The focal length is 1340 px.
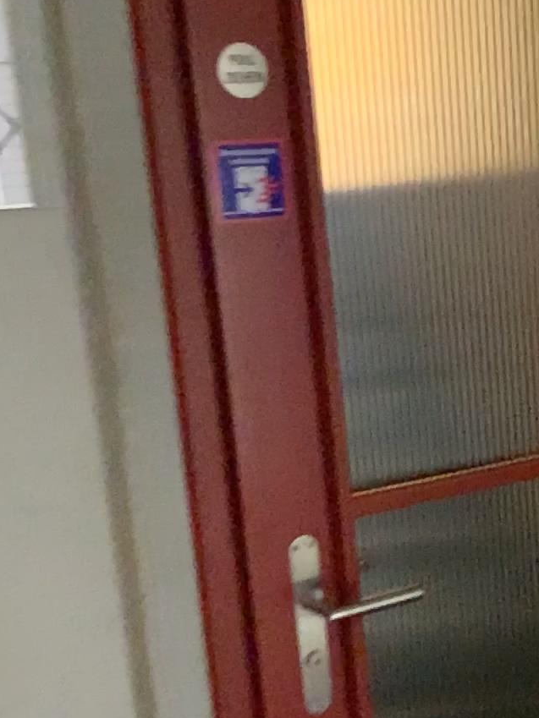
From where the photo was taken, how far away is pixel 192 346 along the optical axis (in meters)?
1.57

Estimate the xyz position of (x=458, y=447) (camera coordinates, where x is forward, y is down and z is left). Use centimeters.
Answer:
(176, 12, -25)

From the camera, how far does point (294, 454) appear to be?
1621mm

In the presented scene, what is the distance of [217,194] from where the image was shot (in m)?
1.58

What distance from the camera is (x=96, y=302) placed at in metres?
1.45

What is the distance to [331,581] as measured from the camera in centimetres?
164

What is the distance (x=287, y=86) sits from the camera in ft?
5.21

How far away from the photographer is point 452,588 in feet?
5.84

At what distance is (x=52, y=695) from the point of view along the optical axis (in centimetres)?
146

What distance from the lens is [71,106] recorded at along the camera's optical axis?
1.43m
